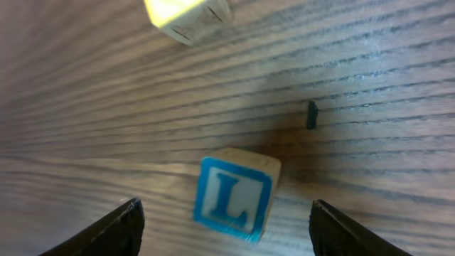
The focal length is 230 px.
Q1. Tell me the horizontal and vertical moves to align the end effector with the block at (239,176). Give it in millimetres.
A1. right: 6 mm, then up: 15 mm

